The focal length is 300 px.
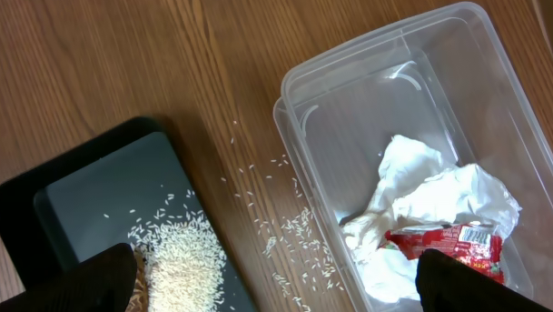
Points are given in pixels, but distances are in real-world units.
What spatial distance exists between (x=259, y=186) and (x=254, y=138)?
0.176ft

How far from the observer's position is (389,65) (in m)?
0.335

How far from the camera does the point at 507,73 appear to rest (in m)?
0.243

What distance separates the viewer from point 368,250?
11.60 inches

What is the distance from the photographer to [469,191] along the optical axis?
30.1 centimetres

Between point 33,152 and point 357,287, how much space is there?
15.40 inches

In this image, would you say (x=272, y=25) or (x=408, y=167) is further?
(x=272, y=25)

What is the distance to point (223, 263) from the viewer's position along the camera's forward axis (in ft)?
1.055

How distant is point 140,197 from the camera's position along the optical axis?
32.3 cm

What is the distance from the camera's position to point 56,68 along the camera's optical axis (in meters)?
0.337

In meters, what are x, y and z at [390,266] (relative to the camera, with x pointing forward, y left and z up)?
(0.301, -0.118, -0.113)

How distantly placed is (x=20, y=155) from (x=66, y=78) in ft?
0.324

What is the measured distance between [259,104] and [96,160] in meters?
0.190

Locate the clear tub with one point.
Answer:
[350,110]

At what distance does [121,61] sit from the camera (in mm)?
339

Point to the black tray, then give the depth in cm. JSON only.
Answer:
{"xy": [94, 192], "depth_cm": 32.3}

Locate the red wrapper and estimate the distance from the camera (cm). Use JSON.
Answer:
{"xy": [445, 242], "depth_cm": 28.9}

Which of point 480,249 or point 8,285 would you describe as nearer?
point 480,249

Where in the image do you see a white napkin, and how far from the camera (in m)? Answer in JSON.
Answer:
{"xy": [422, 192], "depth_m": 0.294}

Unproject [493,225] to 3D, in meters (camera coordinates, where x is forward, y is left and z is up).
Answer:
(0.294, -0.220, -0.070)
